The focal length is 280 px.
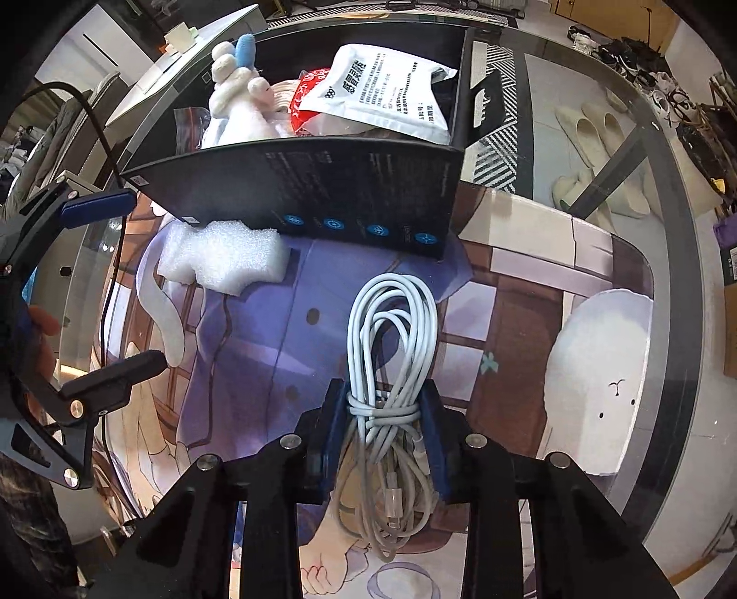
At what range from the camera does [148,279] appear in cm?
16.4

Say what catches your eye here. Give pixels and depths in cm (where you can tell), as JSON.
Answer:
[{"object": "printed mat", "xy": [530, 258], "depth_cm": 13.2}, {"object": "coiled white cable", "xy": [392, 332]}, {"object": "black box", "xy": [323, 184], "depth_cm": 9.2}]

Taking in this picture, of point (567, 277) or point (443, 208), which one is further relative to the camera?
point (567, 277)

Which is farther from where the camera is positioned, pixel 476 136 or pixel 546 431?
pixel 546 431

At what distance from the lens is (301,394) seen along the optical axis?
0.137 metres

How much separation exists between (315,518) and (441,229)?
160 millimetres

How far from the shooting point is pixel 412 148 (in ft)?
0.217

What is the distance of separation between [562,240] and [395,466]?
0.484 ft

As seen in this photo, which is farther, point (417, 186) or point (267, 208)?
point (267, 208)

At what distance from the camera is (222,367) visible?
0.145 metres

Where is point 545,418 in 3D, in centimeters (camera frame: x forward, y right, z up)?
(12.0, 8.2, -5.0)

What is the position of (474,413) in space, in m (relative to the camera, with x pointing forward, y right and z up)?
(0.125, 0.044, -0.045)

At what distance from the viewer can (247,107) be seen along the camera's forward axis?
0.108m

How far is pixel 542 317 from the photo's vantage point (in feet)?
0.417

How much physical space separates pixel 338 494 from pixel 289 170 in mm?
147

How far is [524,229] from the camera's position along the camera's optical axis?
13.4 cm

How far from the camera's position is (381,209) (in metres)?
0.101

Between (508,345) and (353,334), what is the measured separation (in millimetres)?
74
